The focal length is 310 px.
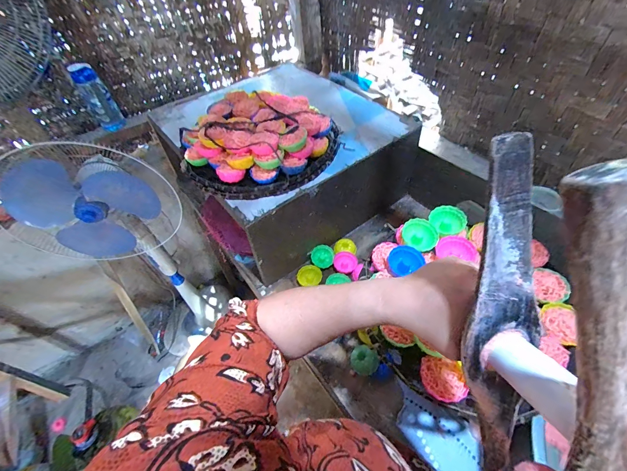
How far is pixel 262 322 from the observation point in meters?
0.34

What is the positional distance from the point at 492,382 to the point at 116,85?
4.299ft

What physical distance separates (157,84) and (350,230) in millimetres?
898

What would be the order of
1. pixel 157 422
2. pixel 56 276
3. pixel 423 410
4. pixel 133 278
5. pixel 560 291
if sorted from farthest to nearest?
pixel 133 278
pixel 56 276
pixel 423 410
pixel 560 291
pixel 157 422

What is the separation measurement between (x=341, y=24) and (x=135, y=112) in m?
0.83

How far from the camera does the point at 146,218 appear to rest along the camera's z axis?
3.176 ft

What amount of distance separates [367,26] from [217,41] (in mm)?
547

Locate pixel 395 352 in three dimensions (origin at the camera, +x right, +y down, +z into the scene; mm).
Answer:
(118, 167, 439)

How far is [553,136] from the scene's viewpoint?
71.8 cm

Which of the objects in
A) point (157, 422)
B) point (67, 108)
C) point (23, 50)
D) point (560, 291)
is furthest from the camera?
point (67, 108)

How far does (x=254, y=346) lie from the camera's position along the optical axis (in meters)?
0.31

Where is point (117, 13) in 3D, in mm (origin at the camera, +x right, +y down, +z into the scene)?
(-593, -675, 926)

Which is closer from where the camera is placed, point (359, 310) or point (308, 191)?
point (359, 310)

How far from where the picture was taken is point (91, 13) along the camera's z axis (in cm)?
89.1

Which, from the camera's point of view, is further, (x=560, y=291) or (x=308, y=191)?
(x=308, y=191)

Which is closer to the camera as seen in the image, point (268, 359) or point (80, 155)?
point (268, 359)

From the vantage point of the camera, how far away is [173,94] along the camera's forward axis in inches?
45.84

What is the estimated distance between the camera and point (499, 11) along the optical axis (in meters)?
0.68

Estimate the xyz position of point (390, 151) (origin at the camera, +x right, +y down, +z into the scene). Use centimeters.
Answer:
(19.8, -21.6, 78.3)

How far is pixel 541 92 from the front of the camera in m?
0.69

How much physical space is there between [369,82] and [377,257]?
935 mm

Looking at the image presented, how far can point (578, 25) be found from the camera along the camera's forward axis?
1.882ft

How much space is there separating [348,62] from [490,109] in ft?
2.05
